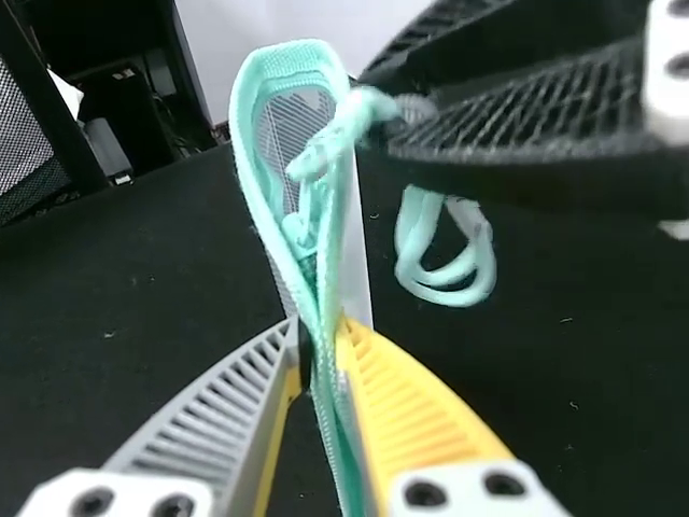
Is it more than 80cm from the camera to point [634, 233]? Nope.
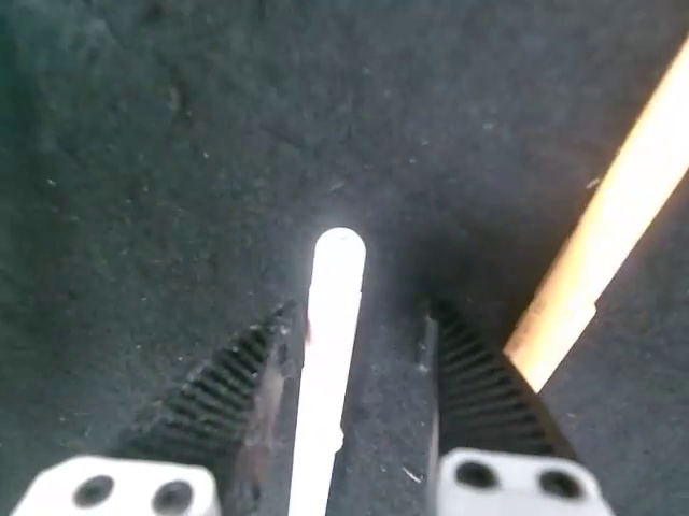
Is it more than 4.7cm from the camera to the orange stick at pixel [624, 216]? Yep.
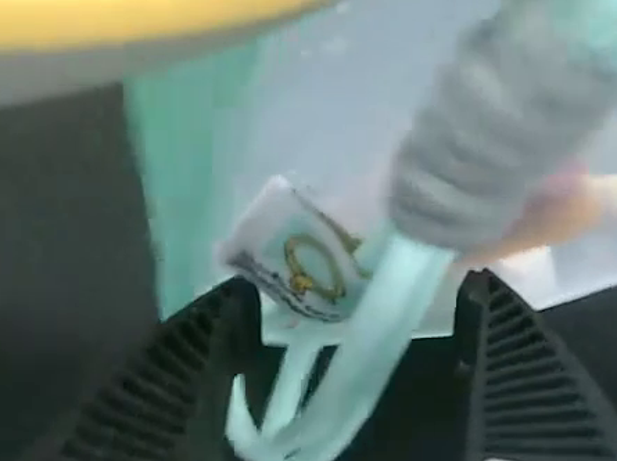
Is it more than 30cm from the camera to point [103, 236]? Nope.
